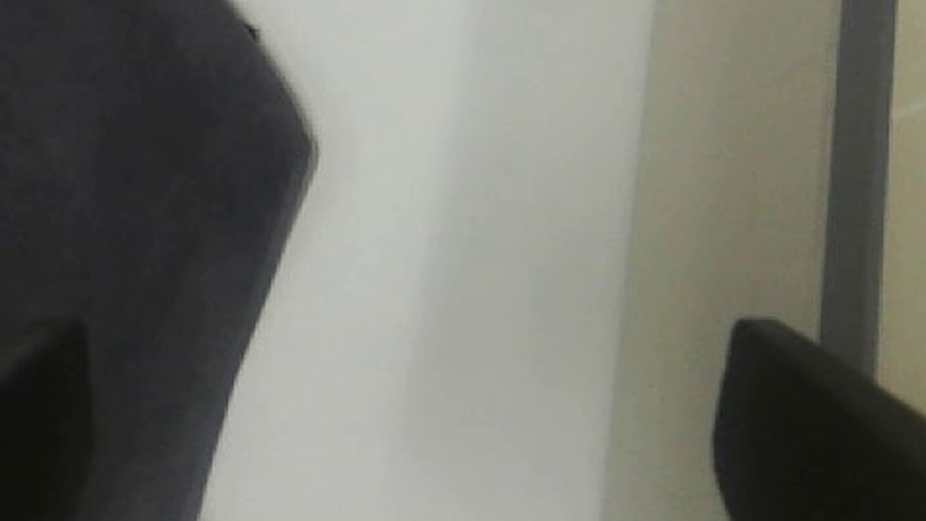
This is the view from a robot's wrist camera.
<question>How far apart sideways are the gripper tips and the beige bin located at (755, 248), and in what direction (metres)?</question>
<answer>Right: 0.108 m.</answer>
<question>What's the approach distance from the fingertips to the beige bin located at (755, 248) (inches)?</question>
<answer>Around 6.2 in.</answer>
